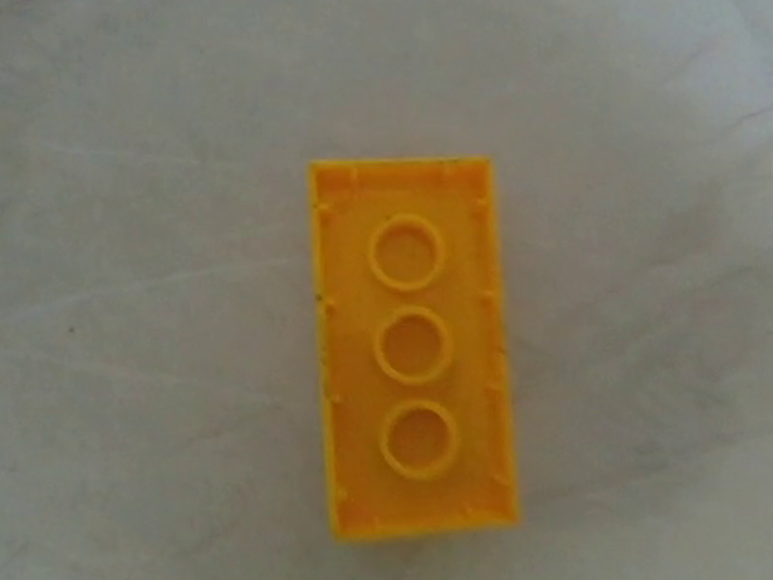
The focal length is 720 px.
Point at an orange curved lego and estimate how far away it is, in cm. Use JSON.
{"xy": [418, 429], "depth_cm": 12.4}
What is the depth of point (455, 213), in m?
0.126
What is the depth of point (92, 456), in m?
0.125
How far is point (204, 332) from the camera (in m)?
0.129
